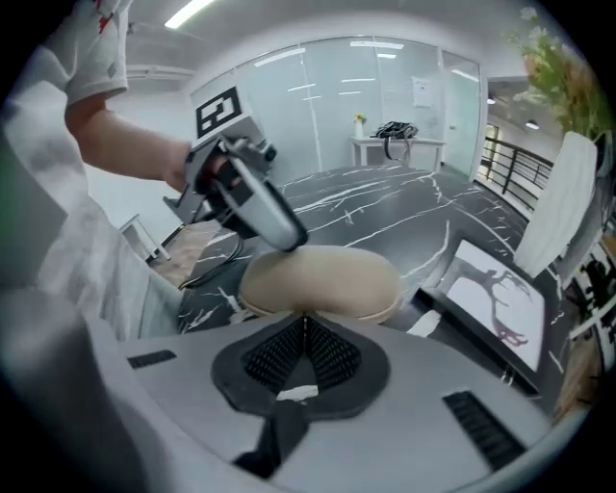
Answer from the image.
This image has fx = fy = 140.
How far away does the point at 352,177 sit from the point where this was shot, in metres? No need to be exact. 0.45 m
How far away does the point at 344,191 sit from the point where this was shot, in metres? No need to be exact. 0.37 m
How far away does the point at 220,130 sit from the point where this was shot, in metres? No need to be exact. 0.10 m
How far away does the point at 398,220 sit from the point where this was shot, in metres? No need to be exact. 0.24 m
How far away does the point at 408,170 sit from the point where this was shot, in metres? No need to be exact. 0.44 m
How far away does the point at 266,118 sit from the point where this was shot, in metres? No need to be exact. 1.95 m
